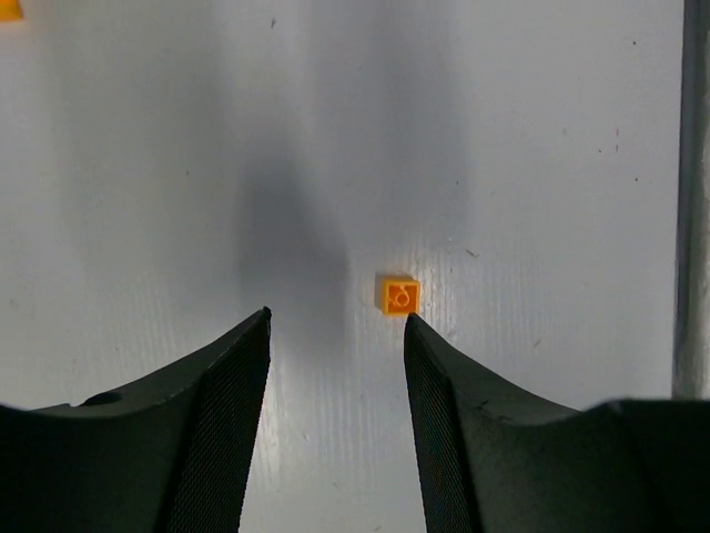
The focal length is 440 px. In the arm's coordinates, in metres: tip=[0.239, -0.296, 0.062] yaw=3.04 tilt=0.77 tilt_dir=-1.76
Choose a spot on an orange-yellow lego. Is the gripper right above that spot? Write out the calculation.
Orange-yellow lego: at (401, 291)
Where the gripper would land: (331, 293)
Error right in the picture ≈ 0.032 m
Error up in the picture ≈ 0.002 m
Picture right, in the arm's axes = (cos(yaw), sin(yaw)) = (cos(3.04), sin(3.04)) = (-0.995, 0.101)
Picture up, in the arm's axes = (-sin(yaw), cos(yaw)) = (-0.101, -0.995)
Move = error right × picture right + error up × picture up = 0.032 × (-0.995, 0.101) + 0.002 × (-0.101, -0.995) = (-0.032, 0.001) m
Target = tip + move = (0.239, -0.296) + (-0.032, 0.001) = (0.207, -0.295) m
Length of the move = √((-0.032)² + 0.001²) = 0.032 m
Lined up (within 0.02 m)? 0.032 ≥ 0.02, so no
